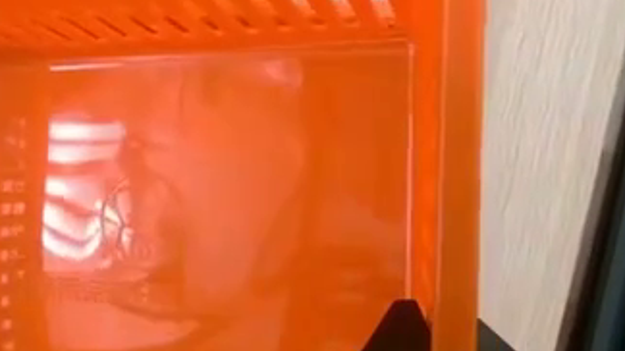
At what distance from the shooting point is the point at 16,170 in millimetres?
187

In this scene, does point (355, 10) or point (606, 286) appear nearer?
point (355, 10)

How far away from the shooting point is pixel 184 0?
14.6 centimetres

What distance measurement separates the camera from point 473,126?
0.222 feet

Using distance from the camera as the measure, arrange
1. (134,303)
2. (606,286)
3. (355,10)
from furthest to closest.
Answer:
(606,286) → (134,303) → (355,10)

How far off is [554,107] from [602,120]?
1.8 centimetres

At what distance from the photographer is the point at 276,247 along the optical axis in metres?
0.165

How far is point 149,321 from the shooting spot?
175 mm

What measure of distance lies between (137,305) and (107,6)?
81 millimetres

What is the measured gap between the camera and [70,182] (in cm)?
18.3

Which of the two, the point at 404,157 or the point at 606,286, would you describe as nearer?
the point at 404,157

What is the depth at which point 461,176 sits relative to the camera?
0.222 feet

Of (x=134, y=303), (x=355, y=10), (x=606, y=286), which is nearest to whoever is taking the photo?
(x=355, y=10)

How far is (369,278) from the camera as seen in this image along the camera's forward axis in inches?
6.22

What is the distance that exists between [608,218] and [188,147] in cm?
14.9

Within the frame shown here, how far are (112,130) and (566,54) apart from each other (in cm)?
14.6

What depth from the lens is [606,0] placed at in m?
0.209

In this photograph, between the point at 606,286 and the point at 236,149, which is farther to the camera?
the point at 606,286

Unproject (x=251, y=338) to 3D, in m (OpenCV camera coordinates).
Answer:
(-0.016, 0.044, 0.167)

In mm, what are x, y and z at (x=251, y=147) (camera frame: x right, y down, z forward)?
(-16, -7, 167)

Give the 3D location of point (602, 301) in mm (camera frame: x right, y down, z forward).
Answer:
(104, 45, 212)

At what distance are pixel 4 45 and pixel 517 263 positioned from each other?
166mm

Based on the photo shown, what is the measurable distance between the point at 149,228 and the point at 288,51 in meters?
0.063
